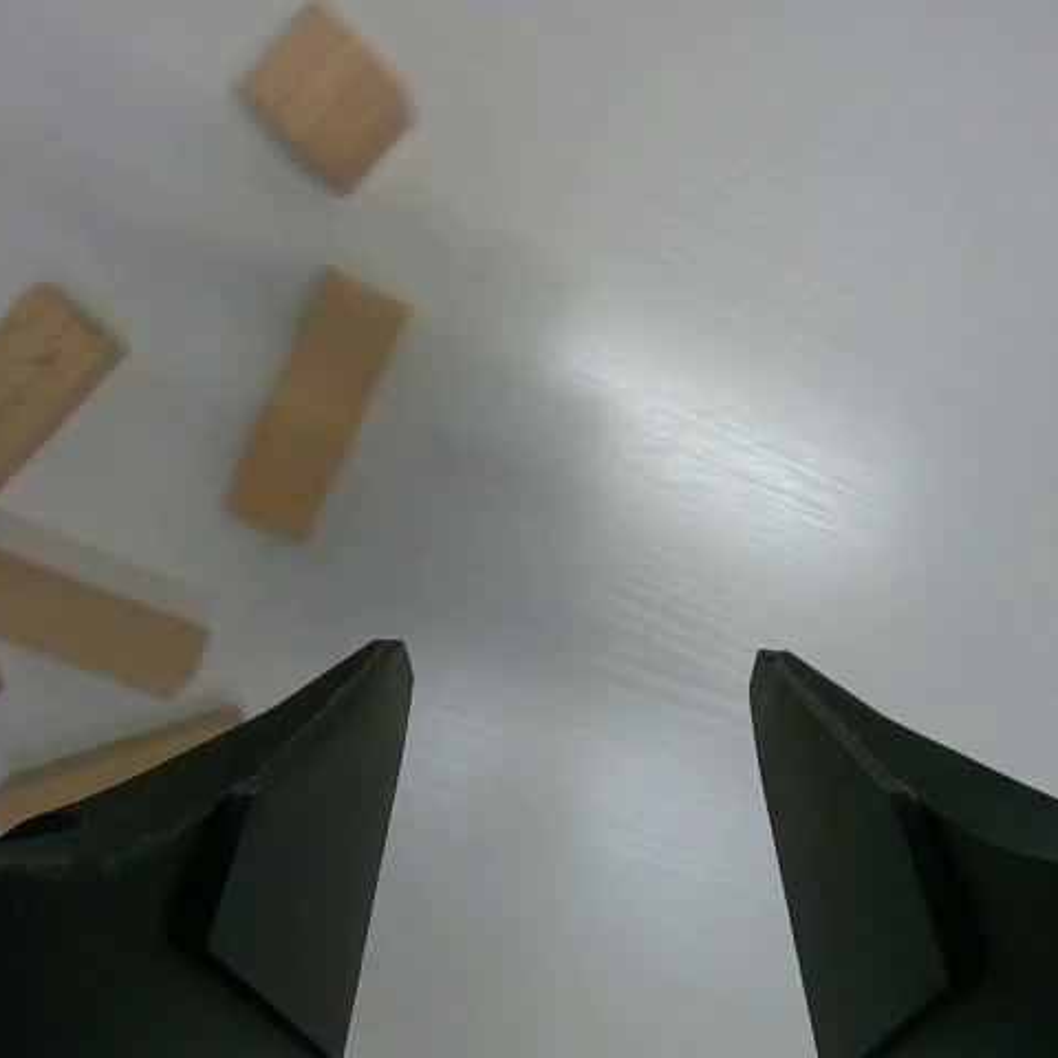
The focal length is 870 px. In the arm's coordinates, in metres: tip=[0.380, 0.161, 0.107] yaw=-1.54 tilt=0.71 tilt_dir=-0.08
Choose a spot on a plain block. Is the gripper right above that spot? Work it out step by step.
Plain block: pixel (40, 362)
Going straight down, the gripper lands at: (541, 551)
Offset right in the image ≈ -0.134 m
Offset up in the image ≈ 0.057 m
Image right, in the arm's axes = (cos(yaw), sin(yaw)) = (cos(-1.54), sin(-1.54)) = (0.031, -1.000)
Image up, in the arm's axes = (-sin(yaw), cos(yaw)) = (1.000, 0.031)
Move = offset right × image right + offset up × image up = -0.134 × (0.031, -1.000) + 0.057 × (1.000, 0.031) = (0.053, 0.136) m
Target = tip + move = (0.380, 0.161) + (0.053, 0.136) = (0.433, 0.297) m
Length of the move = √(0.053² + 0.136²) = 0.146 m
Lined up (within 0.02 m)? 0.146 ≥ 0.02, so no
